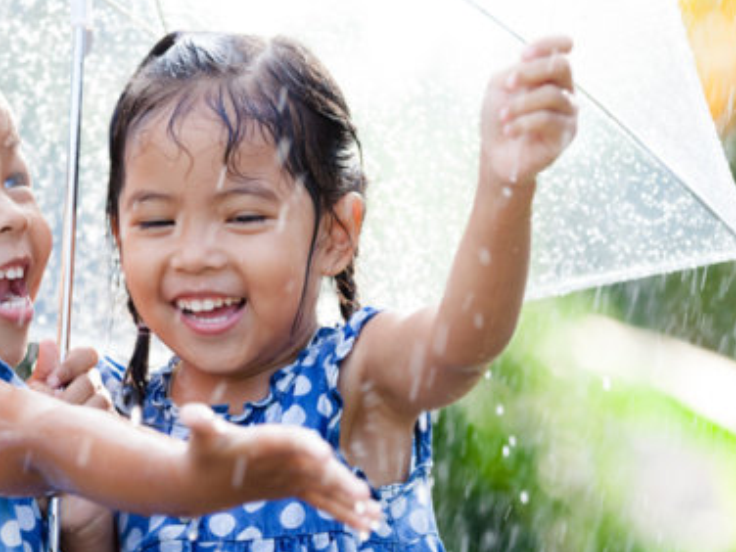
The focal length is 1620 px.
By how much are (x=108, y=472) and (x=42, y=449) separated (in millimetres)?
135

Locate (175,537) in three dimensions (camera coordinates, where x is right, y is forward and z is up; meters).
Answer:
(-0.32, 2.69, -0.43)

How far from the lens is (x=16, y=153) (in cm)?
270

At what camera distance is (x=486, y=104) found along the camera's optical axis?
2245mm

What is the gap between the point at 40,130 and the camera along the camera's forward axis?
3286 mm

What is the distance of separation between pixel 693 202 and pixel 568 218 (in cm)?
25

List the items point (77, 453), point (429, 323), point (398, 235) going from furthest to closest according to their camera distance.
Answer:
point (398, 235)
point (429, 323)
point (77, 453)

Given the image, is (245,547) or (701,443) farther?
(701,443)

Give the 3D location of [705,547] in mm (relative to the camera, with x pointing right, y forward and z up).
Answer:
(1183, 5820, -953)

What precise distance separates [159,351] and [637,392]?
3037mm

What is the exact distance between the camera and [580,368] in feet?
19.2

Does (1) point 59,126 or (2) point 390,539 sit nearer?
(2) point 390,539

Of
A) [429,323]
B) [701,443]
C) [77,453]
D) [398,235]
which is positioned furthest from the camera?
[701,443]

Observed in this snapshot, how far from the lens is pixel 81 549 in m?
2.71

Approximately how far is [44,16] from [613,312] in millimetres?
3314

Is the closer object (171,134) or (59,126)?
(171,134)

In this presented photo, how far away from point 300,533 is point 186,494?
0.81m

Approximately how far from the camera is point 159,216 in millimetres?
2678

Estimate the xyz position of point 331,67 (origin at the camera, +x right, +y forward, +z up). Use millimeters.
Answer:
(-69, 3091, 398)

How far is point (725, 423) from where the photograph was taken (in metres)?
5.82

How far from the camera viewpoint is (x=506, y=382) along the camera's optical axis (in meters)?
5.77

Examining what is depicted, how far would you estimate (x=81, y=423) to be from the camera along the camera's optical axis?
6.79 feet

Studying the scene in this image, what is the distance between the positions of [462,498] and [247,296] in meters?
3.09
